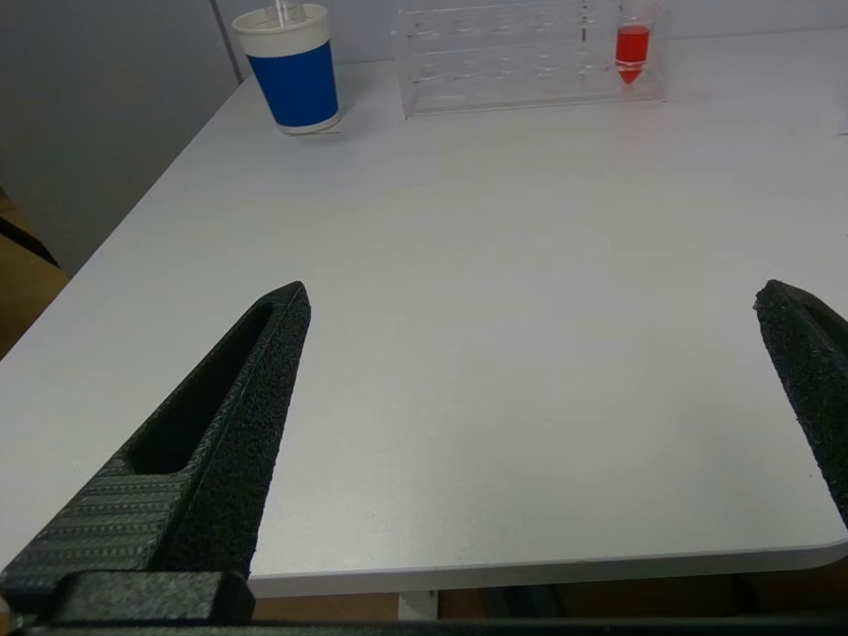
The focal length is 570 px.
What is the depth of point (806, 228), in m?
0.358
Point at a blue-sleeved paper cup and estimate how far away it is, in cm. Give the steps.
Position in the image: (282, 32)
Endpoints: (259, 83), (330, 50)
Size in pixels = sqrt((330 - 259)^2 + (83 - 50)^2) = 78 px
Physical size ≈ 6.8 cm
Distance = focal length * physical size / size in pixels = 570 * 6.8 / 78 = 49.7 cm
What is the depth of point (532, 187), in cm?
41.8
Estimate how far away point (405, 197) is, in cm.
42.0
